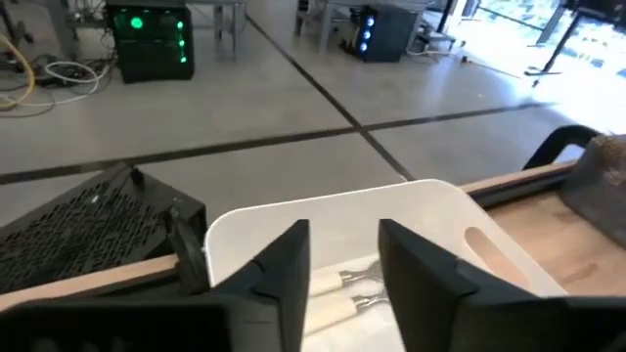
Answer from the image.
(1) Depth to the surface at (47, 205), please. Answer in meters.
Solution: It's roughly 0.599 meters from the lens.
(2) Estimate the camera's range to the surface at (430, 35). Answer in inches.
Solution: It's roughly 142.5 inches from the lens.
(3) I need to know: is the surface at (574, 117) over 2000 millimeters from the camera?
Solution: Yes.
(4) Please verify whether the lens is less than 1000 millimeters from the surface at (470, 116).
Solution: No.
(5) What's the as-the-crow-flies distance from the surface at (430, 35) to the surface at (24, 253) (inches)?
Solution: Just about 157.5 inches.
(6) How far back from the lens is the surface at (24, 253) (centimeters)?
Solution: That's 51.8 centimeters.
